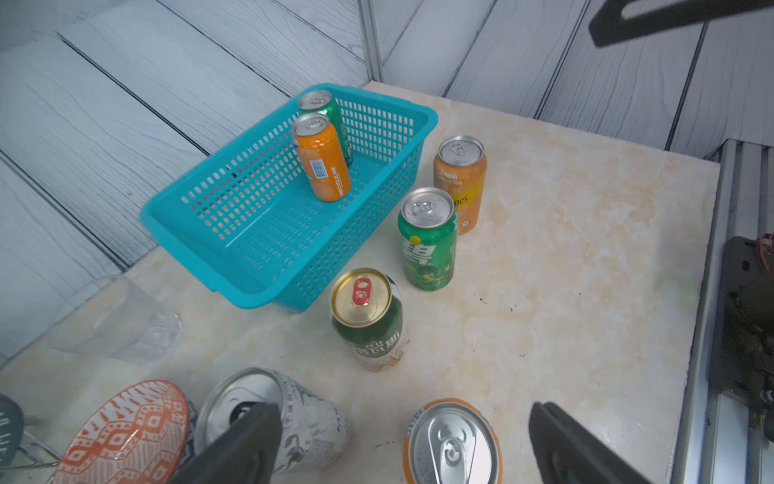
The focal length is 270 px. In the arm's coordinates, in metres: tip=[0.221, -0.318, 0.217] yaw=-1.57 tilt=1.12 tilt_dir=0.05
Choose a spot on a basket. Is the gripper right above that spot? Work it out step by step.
Basket: at (240, 219)
Spot straight below the gripper: (411, 438)
Error right in the image ≈ -0.269 m
Error up in the image ≈ 0.287 m
Image right, in the arm's axes = (cos(yaw), sin(yaw)) = (cos(-1.57), sin(-1.57)) = (0.001, -1.000)
Image up, in the arm's axes = (-sin(yaw), cos(yaw)) = (1.000, 0.001)
Move = error right × image right + error up × image up = -0.269 × (0.001, -1.000) + 0.287 × (1.000, 0.001) = (0.287, 0.269) m
New position = tip + move = (0.221, -0.318) + (0.287, 0.269) = (0.508, -0.049) m
Distance to move = √(0.287² + 0.269²) = 0.393 m
Lined up (within 0.02 m)? 0.393 ≥ 0.02, so no
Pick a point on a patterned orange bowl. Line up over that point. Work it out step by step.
Patterned orange bowl: at (127, 447)
Spot straight below the gripper: (411, 438)
Error right in the image ≈ -0.288 m
Error up in the image ≈ 0.003 m
Image right, in the arm's axes = (cos(yaw), sin(yaw)) = (cos(-1.57), sin(-1.57)) = (0.001, -1.000)
Image up, in the arm's axes = (-sin(yaw), cos(yaw)) = (1.000, 0.001)
Move = error right × image right + error up × image up = -0.288 × (0.001, -1.000) + 0.003 × (1.000, 0.001) = (0.003, 0.288) m
New position = tip + move = (0.221, -0.318) + (0.003, 0.288) = (0.224, -0.030) m
Distance to move = √(0.003² + 0.288²) = 0.288 m
Already lined up (within 0.02 m)? 0.288 ≥ 0.02, so no
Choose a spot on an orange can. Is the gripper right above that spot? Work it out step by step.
Orange can: at (315, 140)
Spot straight below the gripper: (411, 438)
Error right in the image ≈ -0.119 m
Error up in the image ≈ 0.321 m
Image right, in the arm's axes = (cos(yaw), sin(yaw)) = (cos(-1.57), sin(-1.57)) = (0.001, -1.000)
Image up, in the arm's axes = (-sin(yaw), cos(yaw)) = (1.000, 0.001)
Move = error right × image right + error up × image up = -0.119 × (0.001, -1.000) + 0.321 × (1.000, 0.001) = (0.321, 0.119) m
New position = tip + move = (0.221, -0.318) + (0.321, 0.119) = (0.542, -0.199) m
Distance to move = √(0.321² + 0.119²) = 0.342 m
Lined up (within 0.02 m)? 0.342 ≥ 0.02, so no
